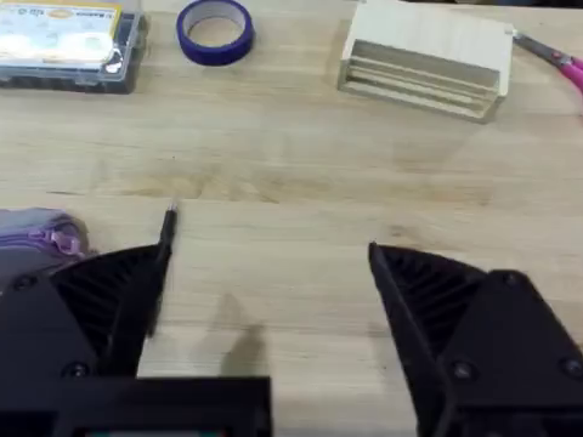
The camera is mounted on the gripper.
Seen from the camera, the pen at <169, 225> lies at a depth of 45 centimetres.
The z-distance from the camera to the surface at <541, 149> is 52 centimetres.
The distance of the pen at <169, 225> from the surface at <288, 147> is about 16 centimetres.
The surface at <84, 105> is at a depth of 52 centimetres.
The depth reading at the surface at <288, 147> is 51 centimetres.
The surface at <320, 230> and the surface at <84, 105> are 32 centimetres apart.
